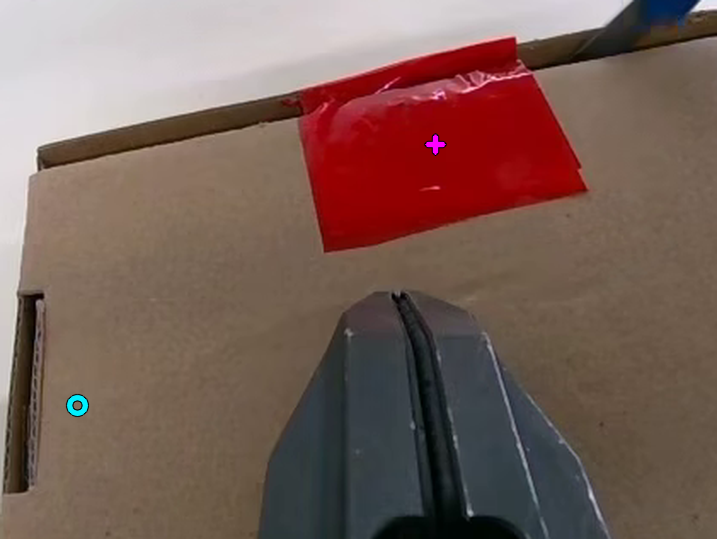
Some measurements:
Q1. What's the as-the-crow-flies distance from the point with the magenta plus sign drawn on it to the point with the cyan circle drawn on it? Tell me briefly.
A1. About 3.0 in.

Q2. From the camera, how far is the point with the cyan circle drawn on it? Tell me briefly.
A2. Approximately 4.0 in.

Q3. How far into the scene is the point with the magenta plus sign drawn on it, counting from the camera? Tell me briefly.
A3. Looks like 4.9 in.

